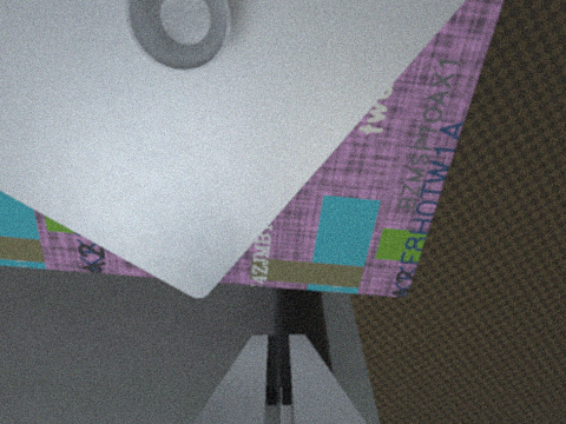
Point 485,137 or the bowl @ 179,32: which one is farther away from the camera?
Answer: Point 485,137 is more distant.
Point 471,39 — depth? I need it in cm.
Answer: That's 35.7 cm.
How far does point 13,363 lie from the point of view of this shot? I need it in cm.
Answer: About 60.6 cm from the camera.
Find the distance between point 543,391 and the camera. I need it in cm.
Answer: Roughly 189.8 cm.
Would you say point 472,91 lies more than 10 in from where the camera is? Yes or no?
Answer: yes
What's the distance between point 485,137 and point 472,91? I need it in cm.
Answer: About 104.5 cm, straight-line.
